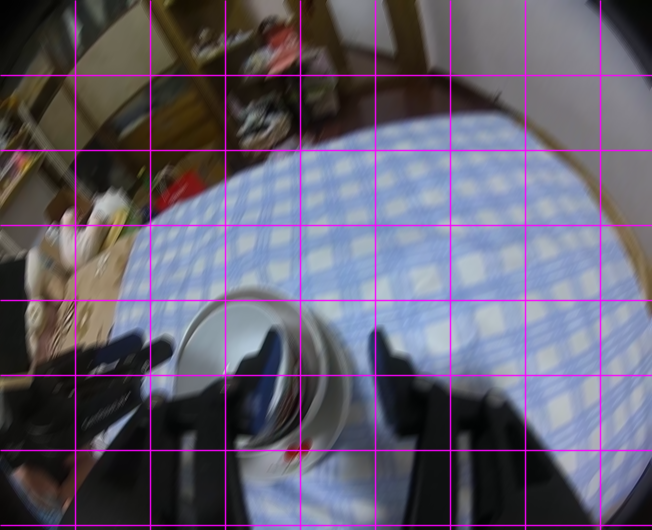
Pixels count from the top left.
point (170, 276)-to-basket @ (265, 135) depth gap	72 cm
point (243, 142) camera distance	114 cm
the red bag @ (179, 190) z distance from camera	91 cm
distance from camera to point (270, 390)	8 cm
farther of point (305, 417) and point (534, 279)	Point (534, 279)
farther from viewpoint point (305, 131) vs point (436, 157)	Point (305, 131)
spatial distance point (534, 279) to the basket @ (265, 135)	124 cm
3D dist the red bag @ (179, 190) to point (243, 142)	44 cm
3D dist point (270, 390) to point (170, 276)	38 cm
